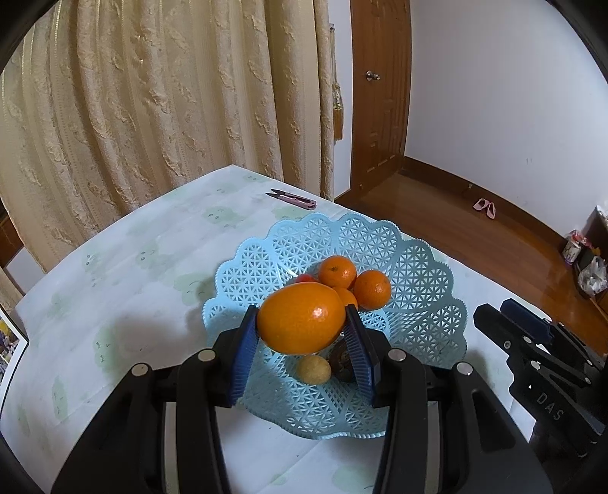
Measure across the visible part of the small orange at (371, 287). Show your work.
Actual size ≈ 3.7 cm
Endpoints: (363, 271), (381, 307)
Size in pixels = √((381 - 363)² + (307 - 271)²) = 40 px
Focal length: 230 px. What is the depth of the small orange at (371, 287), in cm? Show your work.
Distance = focal length · actual size / size in pixels = 230 · 3.7 / 40 = 21.3 cm
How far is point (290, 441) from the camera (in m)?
0.136
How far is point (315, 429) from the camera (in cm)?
10.6
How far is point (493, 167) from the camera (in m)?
1.463
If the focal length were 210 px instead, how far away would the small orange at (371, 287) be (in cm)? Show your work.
Distance = focal length · actual size / size in pixels = 210 · 3.7 / 40 = 19.4 cm
